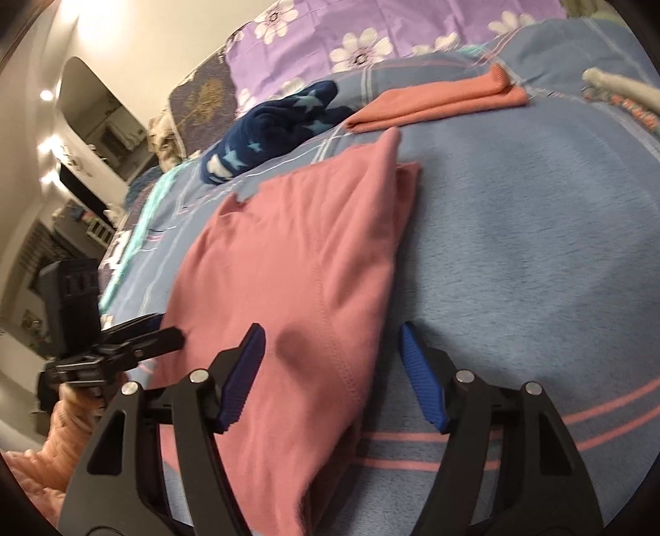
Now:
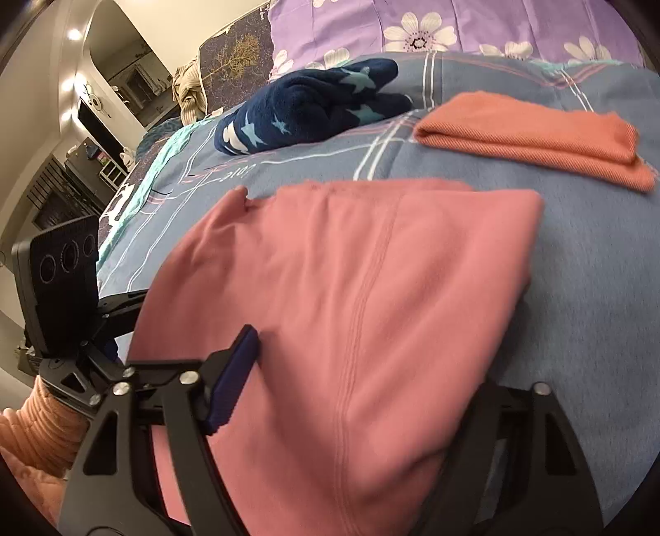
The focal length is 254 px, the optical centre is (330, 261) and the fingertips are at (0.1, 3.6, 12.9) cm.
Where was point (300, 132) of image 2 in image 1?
[271, 148]
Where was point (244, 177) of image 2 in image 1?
[234, 190]
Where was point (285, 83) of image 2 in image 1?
[253, 114]
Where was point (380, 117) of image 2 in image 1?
[330, 126]
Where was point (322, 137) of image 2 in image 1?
[288, 149]
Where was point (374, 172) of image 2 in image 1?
[323, 158]
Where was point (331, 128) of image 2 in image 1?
[293, 141]
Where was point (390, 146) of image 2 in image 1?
[333, 141]
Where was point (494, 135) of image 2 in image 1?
[397, 111]
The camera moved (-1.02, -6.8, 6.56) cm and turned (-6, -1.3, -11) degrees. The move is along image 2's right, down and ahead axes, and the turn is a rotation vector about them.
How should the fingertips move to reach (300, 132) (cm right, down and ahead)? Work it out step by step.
Match in image 1: (271, 148)
Lens distortion: too large to triangulate
Estimated depth ≈ 25.0 cm
Right of the camera ≈ -3.3 cm
Down from the camera ≈ -14.1 cm
From the fingertips = (right, down, depth) - fingertips = (-3.3, -14.1, 25.0) - (0.1, 3.6, 12.9) = (-3.4, -17.7, 12.1) cm
Between the fingers? no
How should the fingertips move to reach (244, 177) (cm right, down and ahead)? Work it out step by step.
Match in image 1: (234, 190)
Lens distortion: too large to triangulate
Estimated depth ≈ 26.2 cm
Right of the camera ≈ -9.6 cm
Down from the camera ≈ -9.4 cm
From the fingertips = (right, down, depth) - fingertips = (-9.6, -9.4, 26.2) - (0.1, 3.6, 12.9) = (-9.7, -13.0, 13.3) cm
Between the fingers? no
